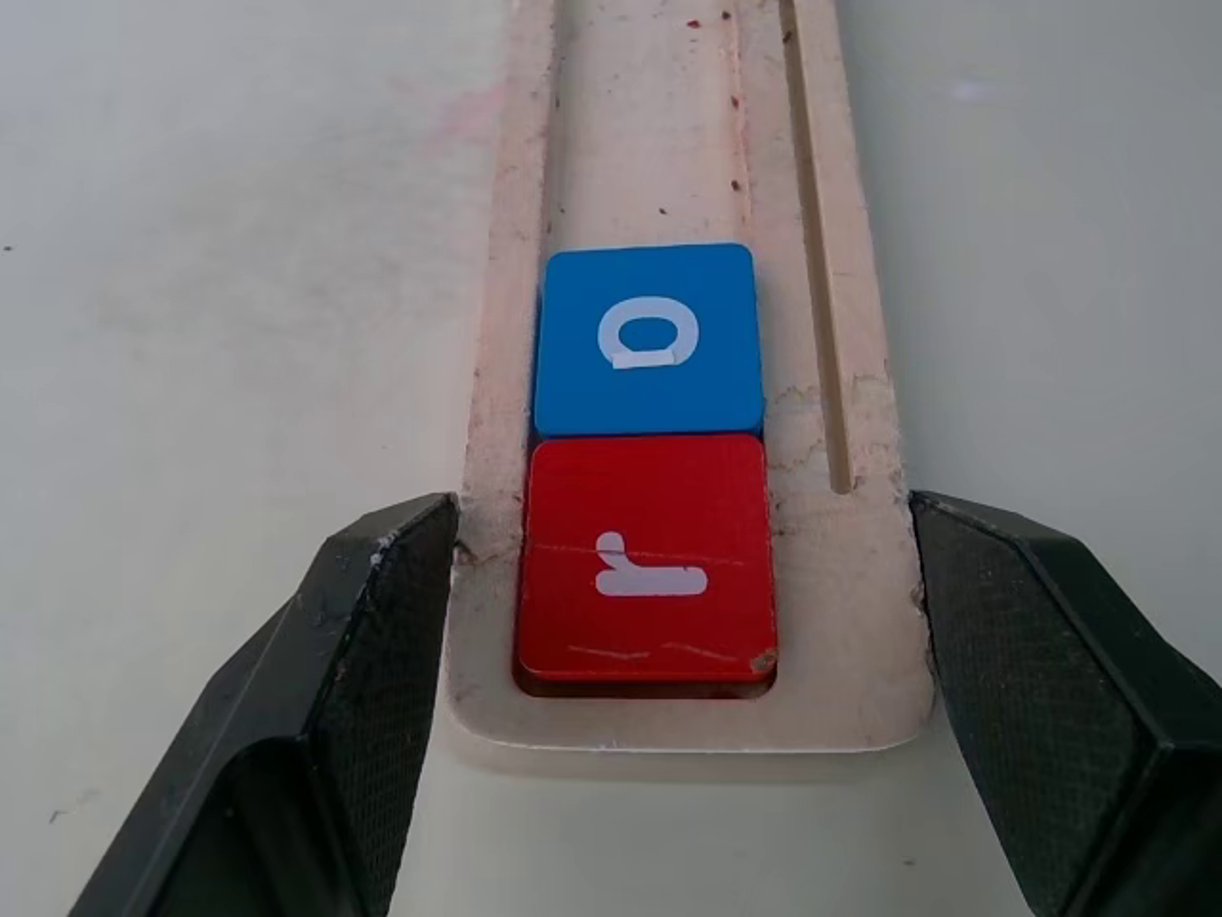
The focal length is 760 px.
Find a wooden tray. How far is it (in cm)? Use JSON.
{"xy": [669, 119], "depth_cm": 13.7}
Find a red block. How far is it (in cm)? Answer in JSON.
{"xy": [646, 577], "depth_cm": 9.5}
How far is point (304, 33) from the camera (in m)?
0.156
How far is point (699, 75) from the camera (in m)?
0.141
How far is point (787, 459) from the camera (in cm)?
10.6
